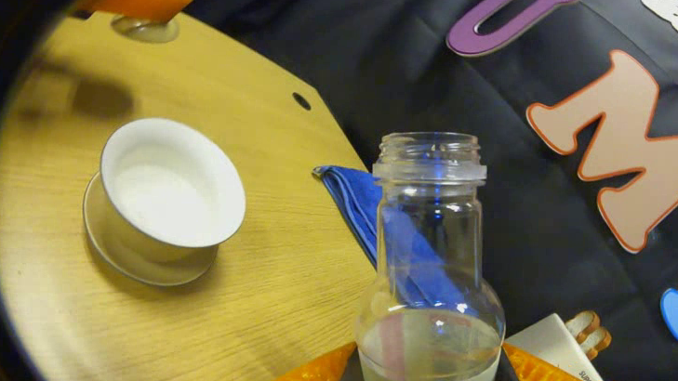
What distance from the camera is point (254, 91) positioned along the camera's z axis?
1.708ft

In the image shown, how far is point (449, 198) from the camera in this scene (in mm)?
85

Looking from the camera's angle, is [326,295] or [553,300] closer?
[326,295]

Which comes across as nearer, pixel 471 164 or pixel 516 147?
pixel 471 164

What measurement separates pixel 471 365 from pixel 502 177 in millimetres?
488

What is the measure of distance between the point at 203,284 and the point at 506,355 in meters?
0.202

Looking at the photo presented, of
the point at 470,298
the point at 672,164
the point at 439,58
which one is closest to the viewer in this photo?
the point at 470,298

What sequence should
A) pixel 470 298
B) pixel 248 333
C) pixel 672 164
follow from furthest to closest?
1. pixel 672 164
2. pixel 248 333
3. pixel 470 298

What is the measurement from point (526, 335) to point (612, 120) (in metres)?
0.467

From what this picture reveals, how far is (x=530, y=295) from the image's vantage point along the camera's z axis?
42.3 cm

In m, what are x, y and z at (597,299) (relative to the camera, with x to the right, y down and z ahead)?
(0.449, 0.223, 0.342)

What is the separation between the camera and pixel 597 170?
1.217 feet

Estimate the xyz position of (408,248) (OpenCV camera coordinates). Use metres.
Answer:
(0.022, 0.021, 0.089)

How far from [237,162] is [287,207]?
8.9 cm

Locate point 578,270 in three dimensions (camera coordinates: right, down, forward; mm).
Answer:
(414, 159, 375)

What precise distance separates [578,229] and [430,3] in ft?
2.345

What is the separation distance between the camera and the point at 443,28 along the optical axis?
1.895 feet

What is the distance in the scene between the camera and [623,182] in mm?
338

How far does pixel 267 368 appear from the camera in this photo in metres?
0.170

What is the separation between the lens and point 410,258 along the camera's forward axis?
0.293 ft

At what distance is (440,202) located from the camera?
0.279 feet

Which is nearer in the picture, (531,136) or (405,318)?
(405,318)

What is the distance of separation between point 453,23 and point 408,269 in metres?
0.713
